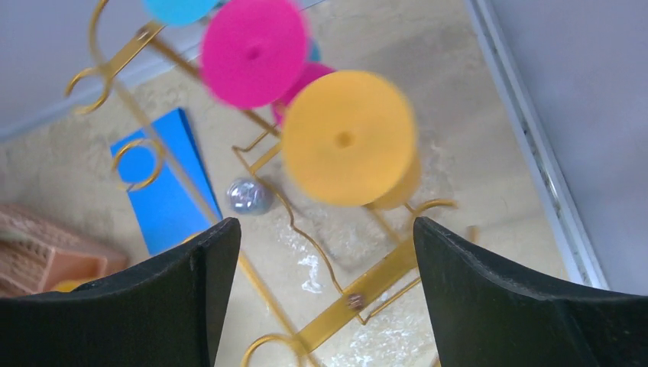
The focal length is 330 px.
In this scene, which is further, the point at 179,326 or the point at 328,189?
the point at 328,189

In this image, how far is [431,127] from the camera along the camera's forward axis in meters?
0.50

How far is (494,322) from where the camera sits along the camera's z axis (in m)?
0.08

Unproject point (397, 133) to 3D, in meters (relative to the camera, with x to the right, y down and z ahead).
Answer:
(0.035, -0.029, 0.173)

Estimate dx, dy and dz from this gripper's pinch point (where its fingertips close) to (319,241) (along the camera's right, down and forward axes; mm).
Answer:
(-15, 68, 377)

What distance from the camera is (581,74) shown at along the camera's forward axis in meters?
0.38

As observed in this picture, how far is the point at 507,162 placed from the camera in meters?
0.47

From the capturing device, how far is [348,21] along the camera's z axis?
55.5 cm

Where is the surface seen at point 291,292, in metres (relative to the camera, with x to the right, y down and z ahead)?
(-0.062, 0.165, 0.529)

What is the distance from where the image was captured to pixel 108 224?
2.061ft

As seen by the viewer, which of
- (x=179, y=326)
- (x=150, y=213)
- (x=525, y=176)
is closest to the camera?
(x=179, y=326)

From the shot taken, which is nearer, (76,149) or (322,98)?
(322,98)

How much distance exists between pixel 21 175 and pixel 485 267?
0.93 metres

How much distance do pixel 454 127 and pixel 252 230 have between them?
36.0 cm

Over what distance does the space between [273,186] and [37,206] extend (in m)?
0.53

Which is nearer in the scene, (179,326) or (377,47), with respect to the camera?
(179,326)

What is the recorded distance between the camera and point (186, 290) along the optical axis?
0.304 feet

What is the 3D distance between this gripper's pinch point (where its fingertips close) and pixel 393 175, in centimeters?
4.7

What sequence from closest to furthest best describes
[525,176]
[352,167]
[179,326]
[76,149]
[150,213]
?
1. [179,326]
2. [352,167]
3. [525,176]
4. [150,213]
5. [76,149]

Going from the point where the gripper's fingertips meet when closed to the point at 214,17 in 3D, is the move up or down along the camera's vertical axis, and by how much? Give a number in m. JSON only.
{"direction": "up", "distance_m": 0.125}

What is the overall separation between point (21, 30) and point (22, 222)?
36.3 centimetres

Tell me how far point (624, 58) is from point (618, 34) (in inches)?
0.91

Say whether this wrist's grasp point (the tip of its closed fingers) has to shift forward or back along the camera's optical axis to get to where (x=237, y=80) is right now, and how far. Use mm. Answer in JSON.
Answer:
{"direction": "forward", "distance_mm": 54}

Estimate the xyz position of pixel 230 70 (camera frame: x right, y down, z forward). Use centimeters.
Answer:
(-6.2, -7.3, 20.5)

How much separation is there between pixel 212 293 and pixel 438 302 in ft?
0.26

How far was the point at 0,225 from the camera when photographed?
2.141 ft

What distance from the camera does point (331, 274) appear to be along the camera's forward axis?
0.52 metres
